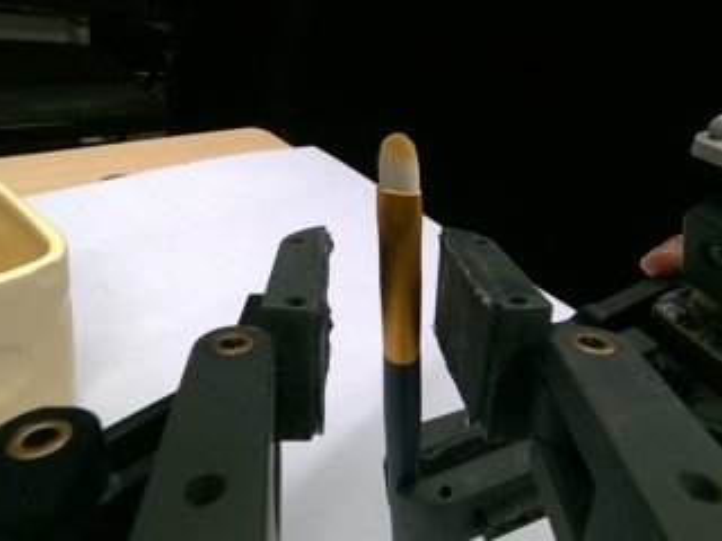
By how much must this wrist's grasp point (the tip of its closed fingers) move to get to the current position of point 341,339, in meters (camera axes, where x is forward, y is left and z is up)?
(0.251, 0.022, -0.044)

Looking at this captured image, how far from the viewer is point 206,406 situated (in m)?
0.060

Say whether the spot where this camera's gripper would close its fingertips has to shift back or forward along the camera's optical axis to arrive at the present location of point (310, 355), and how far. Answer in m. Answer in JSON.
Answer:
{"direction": "back", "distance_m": 0.033}

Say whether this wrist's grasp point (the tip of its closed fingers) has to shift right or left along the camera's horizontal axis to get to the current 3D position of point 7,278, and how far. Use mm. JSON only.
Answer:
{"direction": "left", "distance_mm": 137}

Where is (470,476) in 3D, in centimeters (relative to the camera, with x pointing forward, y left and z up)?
(11.8, -2.6, -5.0)

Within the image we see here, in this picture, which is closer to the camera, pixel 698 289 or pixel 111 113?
pixel 698 289

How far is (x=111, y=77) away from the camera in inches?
45.08

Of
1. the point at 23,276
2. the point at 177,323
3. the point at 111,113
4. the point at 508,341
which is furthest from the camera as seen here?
the point at 111,113

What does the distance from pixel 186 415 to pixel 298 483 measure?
228 mm

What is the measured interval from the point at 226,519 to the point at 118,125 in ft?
3.878

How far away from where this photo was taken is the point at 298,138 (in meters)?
1.478

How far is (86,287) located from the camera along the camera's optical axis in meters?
0.328

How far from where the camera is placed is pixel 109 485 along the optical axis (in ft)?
0.204

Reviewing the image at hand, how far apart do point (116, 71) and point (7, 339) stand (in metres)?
1.212

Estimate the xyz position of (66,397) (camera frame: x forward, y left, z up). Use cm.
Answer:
(23.8, 14.6, -6.3)

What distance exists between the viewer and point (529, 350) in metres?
0.080

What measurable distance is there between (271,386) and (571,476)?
0.045m

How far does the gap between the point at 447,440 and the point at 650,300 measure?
0.085 meters

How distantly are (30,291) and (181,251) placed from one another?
0.669 feet

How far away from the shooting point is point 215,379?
6.5 cm

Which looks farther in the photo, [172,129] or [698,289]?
[172,129]

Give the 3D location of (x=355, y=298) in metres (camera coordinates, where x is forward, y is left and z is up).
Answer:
(0.406, 0.005, -0.023)

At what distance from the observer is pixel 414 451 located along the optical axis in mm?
111

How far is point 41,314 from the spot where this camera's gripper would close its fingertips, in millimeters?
161

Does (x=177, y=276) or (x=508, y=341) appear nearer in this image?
(x=508, y=341)

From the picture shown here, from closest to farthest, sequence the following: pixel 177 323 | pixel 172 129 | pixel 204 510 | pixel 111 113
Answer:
pixel 204 510, pixel 177 323, pixel 111 113, pixel 172 129

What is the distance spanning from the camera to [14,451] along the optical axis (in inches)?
2.16
